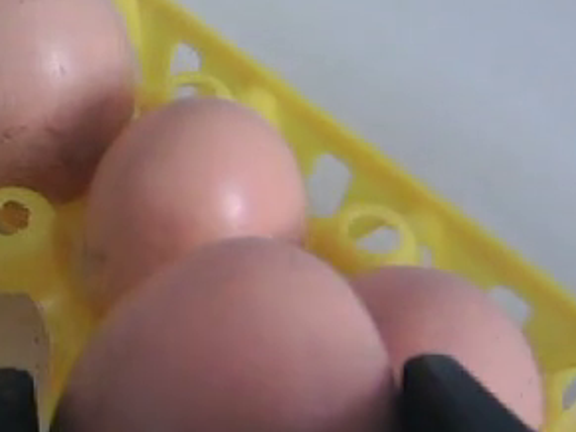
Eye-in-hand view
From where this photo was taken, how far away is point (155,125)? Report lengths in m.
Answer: I'd say 0.160m.
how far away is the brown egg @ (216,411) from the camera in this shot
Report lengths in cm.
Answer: About 10.0cm from the camera.
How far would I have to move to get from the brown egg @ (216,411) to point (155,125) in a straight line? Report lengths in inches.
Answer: Approximately 2.8in.
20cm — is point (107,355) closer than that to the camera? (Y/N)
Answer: Y.
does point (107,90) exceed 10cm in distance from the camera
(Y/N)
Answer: Y.
